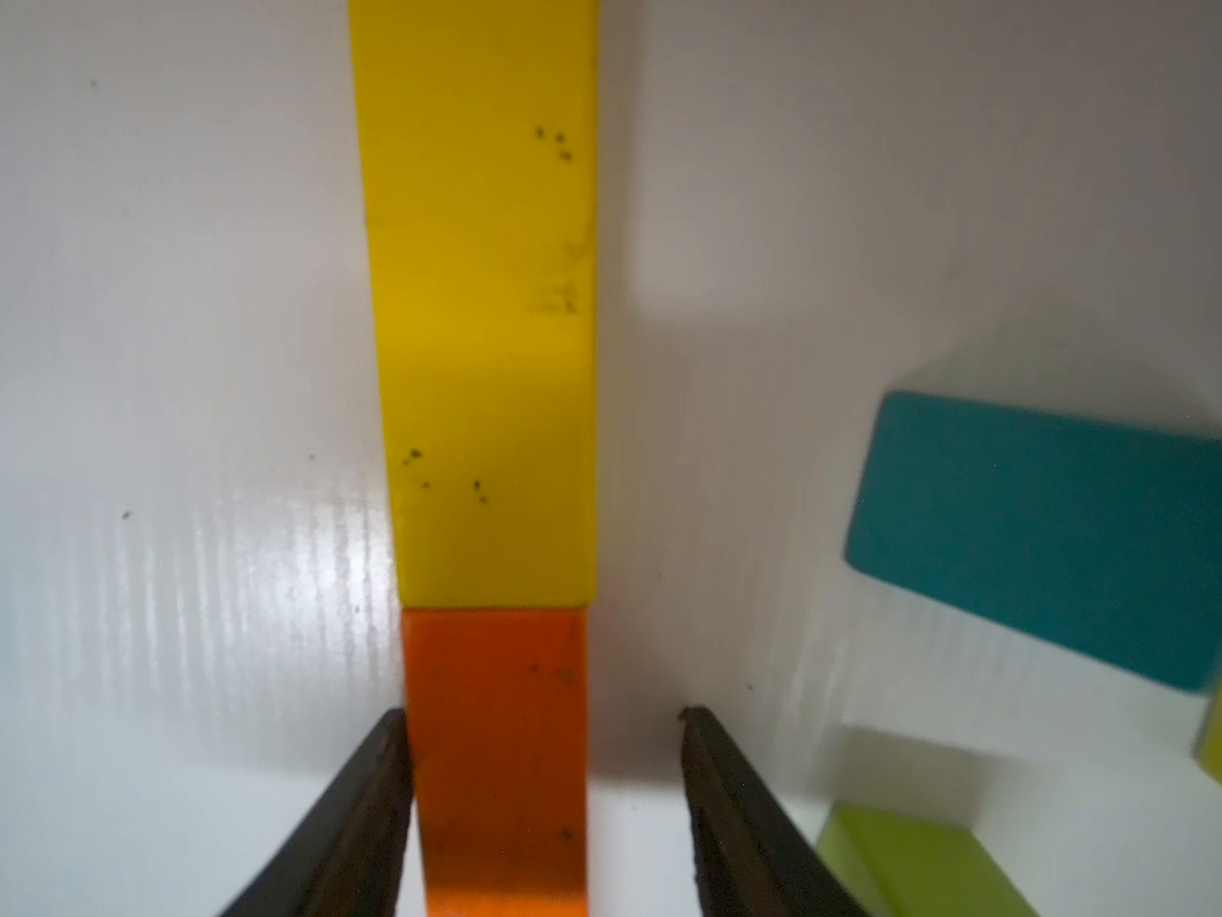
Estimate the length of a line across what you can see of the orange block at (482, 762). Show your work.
True size ≈ 2.8 cm
Endpoints: (414, 763), (585, 762)
Size in the image = √((585 - 414)² + (763 - 762)²) = 171 px
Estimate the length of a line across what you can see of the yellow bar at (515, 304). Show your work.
True size ≈ 2.9 cm
Endpoints: (374, 304), (593, 304)
Size in the image = 593 - 374 = 219 px
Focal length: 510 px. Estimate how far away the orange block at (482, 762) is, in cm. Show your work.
Depth = focal length · true size / size in the image = 510 · 2.8 / 171 = 8.4 cm
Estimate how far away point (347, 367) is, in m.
0.086
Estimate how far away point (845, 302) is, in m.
0.085
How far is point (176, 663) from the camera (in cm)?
9.7
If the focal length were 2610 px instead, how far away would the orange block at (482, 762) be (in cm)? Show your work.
Depth = focal length · true size / size in the image = 2610 · 2.8 / 171 = 42.7 cm
